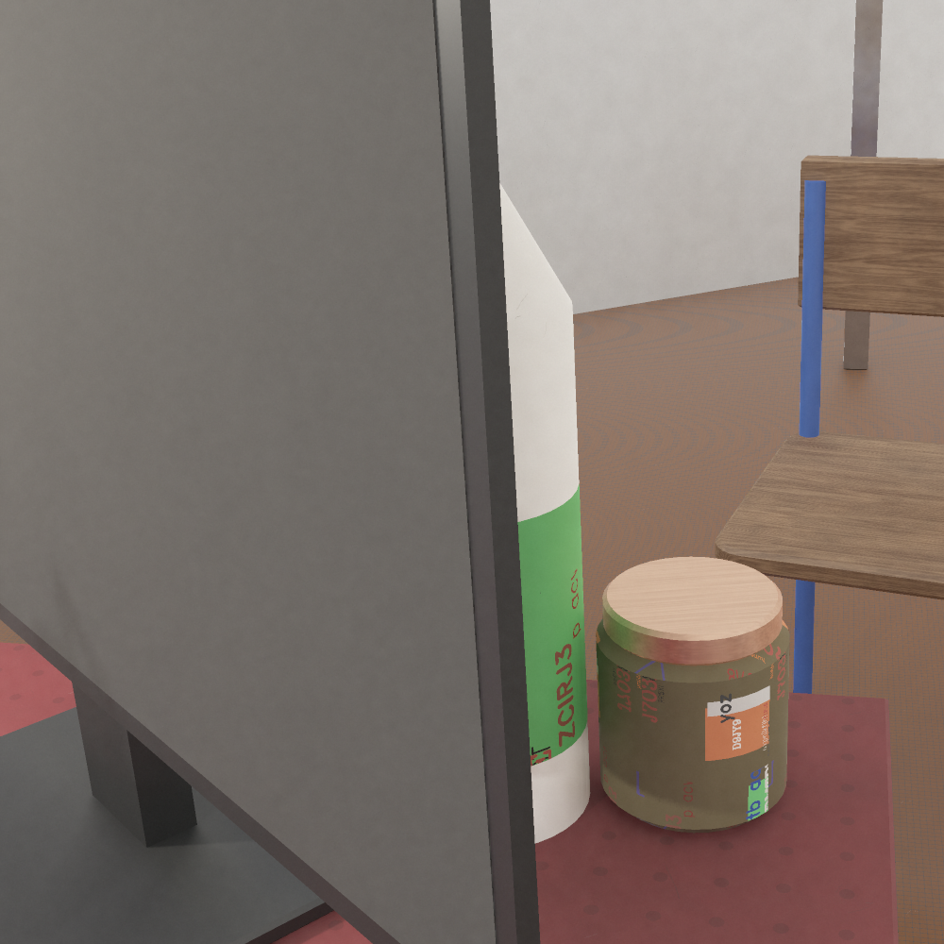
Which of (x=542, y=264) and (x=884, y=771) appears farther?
(x=884, y=771)

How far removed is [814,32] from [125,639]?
13.508 feet

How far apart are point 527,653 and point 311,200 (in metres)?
0.293

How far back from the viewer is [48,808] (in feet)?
2.291

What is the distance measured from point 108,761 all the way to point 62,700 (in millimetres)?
145

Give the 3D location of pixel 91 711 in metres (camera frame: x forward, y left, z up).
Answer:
(0.674, 0.169, -0.106)

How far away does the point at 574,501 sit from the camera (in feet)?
2.077

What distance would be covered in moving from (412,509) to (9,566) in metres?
0.344

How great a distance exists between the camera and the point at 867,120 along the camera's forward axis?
353.8 cm

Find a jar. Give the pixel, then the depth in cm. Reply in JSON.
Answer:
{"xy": [693, 693], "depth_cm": 63.5}

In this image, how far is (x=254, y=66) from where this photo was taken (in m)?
0.390

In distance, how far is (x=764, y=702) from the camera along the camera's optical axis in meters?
0.647

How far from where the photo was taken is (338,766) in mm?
467

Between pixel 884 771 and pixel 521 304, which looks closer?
pixel 521 304

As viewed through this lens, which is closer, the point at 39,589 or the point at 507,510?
the point at 507,510

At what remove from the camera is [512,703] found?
385 mm

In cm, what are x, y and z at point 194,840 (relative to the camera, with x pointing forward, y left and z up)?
(66.9, 12.2, -16.2)

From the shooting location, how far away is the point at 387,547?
15.95 inches
